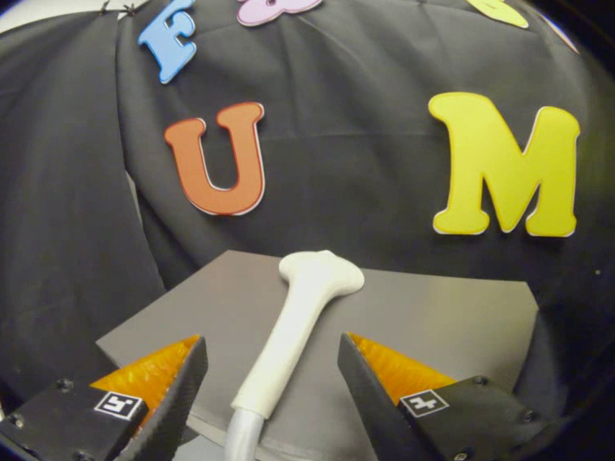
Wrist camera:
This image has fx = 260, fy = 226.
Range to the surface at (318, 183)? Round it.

Estimated at 0.51 m.

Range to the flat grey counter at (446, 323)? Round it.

Estimated at 0.21 m.

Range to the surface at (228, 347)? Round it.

Estimated at 0.20 m.

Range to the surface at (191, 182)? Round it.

Estimated at 0.59 m.

